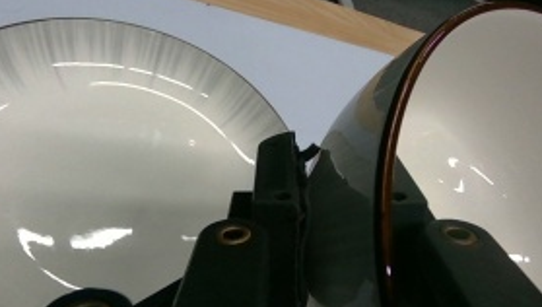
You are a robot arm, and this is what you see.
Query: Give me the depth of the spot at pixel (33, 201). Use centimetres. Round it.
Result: Around 19 centimetres.
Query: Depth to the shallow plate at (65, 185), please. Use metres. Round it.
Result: Around 0.20 metres.
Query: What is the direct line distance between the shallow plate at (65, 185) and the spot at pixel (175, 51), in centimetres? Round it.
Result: Around 10 centimetres.
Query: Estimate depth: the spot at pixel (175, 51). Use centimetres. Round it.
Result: Around 25 centimetres.
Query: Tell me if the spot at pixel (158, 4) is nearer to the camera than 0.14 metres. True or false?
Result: False.
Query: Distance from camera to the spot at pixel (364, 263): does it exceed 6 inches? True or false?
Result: False.
